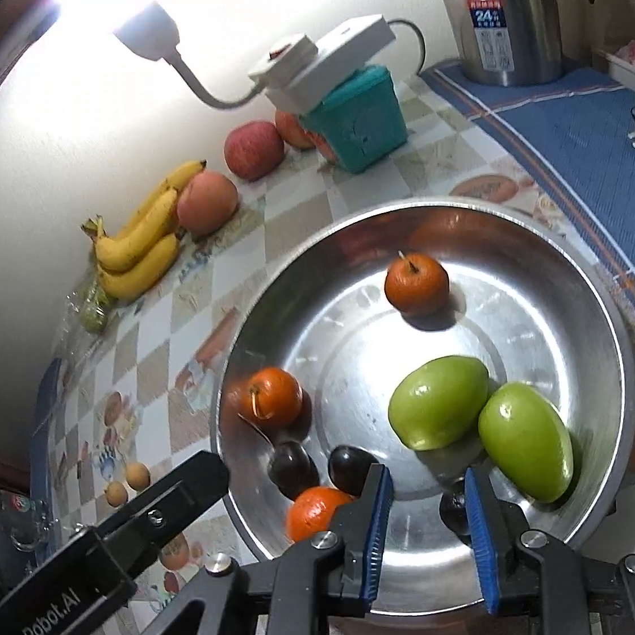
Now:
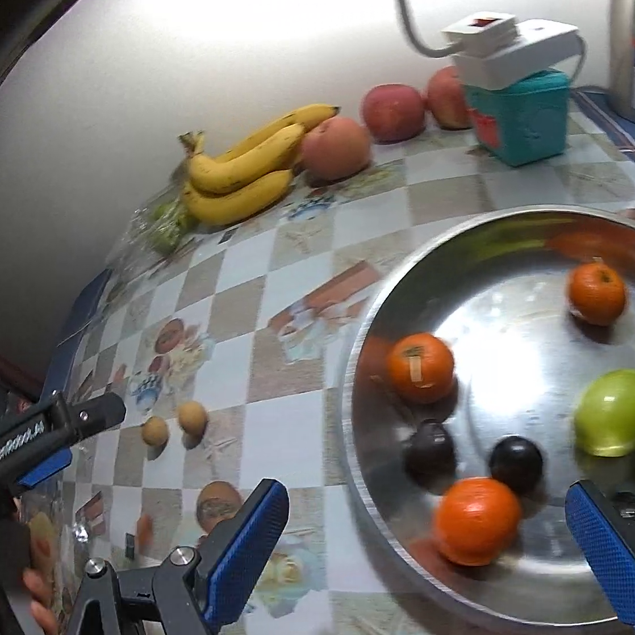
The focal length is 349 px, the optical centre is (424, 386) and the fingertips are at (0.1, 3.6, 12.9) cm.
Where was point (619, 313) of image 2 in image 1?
[442, 298]
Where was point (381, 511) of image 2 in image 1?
[252, 529]
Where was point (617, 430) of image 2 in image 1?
[424, 423]
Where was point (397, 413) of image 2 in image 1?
[264, 441]
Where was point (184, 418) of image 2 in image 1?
[129, 479]
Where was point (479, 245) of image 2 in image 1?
[310, 270]
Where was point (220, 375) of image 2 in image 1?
[150, 435]
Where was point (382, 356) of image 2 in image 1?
[241, 395]
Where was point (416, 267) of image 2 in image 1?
[256, 308]
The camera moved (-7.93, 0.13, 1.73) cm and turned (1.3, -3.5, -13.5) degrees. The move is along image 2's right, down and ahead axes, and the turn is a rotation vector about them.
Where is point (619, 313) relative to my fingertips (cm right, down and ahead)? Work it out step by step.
Same point in image 1: (442, 298)
Lens distortion: too large to triangulate
Estimated depth ≈ 17.0 cm
Right of the camera ≈ 10.9 cm
Down from the camera ≈ -4.0 cm
From the fingertips = (right, down, depth) - fingertips = (10.9, -4.0, 17.0) - (0.1, 3.6, 12.9) = (10.8, -7.6, 4.1) cm
Would the fingertips close on that exact spot? no
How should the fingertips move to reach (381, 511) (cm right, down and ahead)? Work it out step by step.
Same point in image 1: (252, 529)
Lens distortion: too large to triangulate
Estimated depth ≈ 15.0 cm
Right of the camera ≈ -1.9 cm
Down from the camera ≈ 5.7 cm
From the fingertips = (right, down, depth) - fingertips = (-1.9, 5.7, 15.0) - (0.1, 3.6, 12.9) = (-2.0, 2.1, 2.1) cm
Would the fingertips close on that exact spot? no
